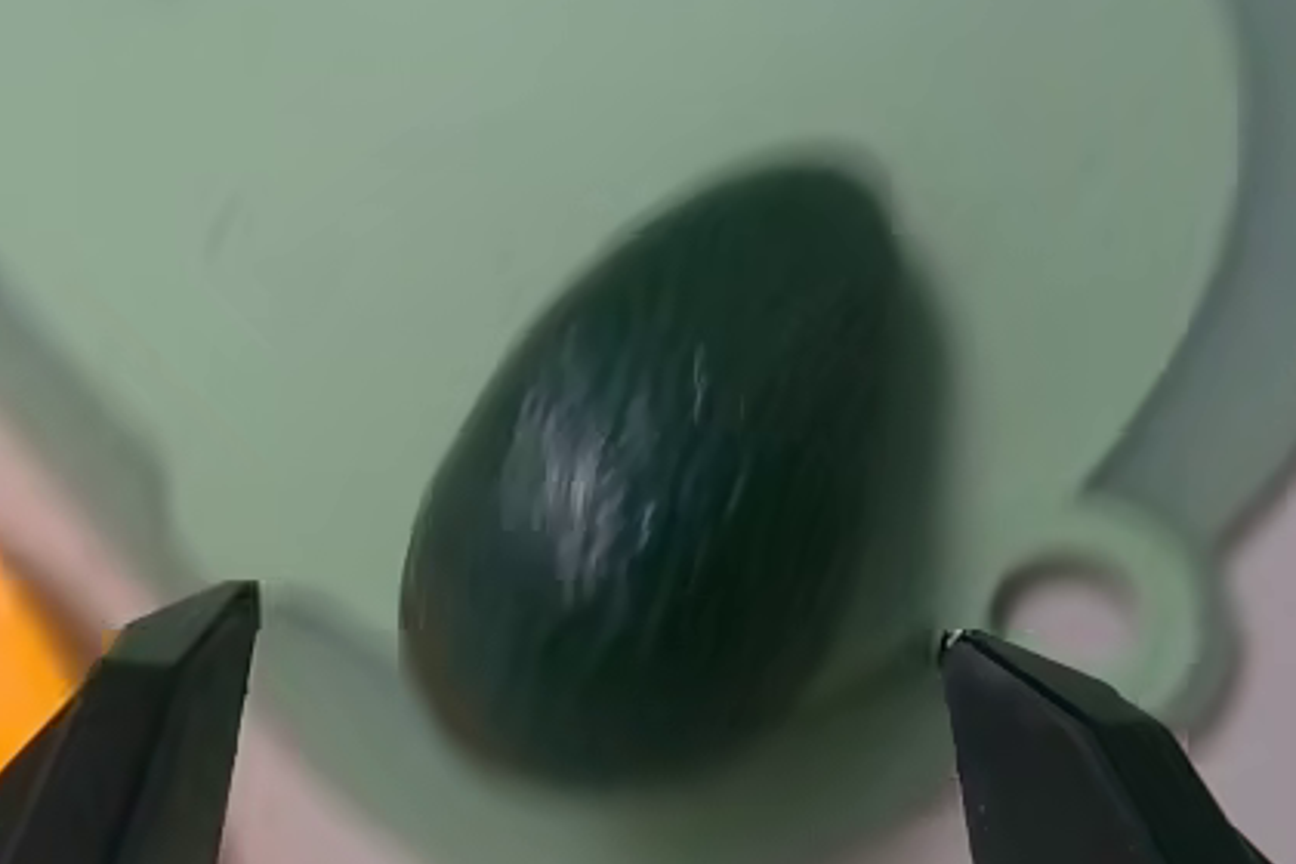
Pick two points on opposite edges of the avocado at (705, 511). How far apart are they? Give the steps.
Actual size ≈ 6.0 cm
Edges: (535, 325), (834, 653)
Apparent size = sqrt((834 - 535)^2 + (653 - 325)^2) = 444 px
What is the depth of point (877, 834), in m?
0.19
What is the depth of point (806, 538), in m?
0.15
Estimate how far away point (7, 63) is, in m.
0.26
